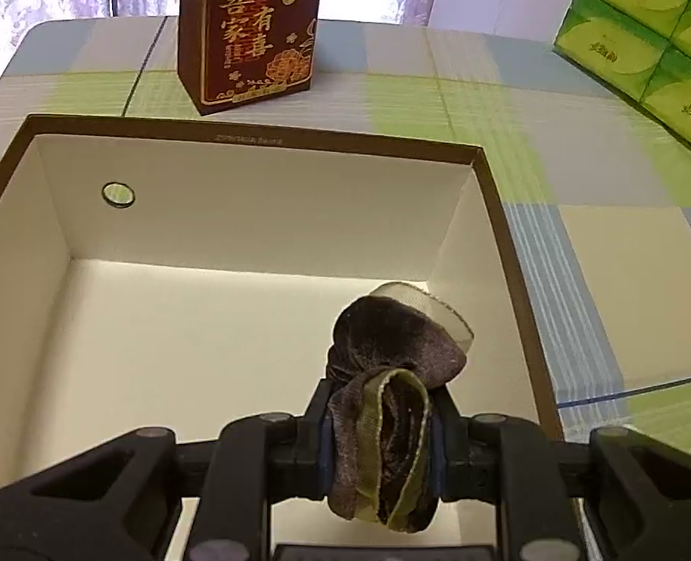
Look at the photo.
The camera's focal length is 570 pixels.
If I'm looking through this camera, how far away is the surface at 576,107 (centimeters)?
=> 54.2 centimeters
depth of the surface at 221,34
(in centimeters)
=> 38.8 centimeters
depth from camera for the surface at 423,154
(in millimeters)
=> 288 millimeters
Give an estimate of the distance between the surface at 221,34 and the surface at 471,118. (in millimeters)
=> 241 millimeters
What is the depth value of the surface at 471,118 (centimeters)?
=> 50.0 centimeters
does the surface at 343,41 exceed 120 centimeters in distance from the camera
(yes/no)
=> no
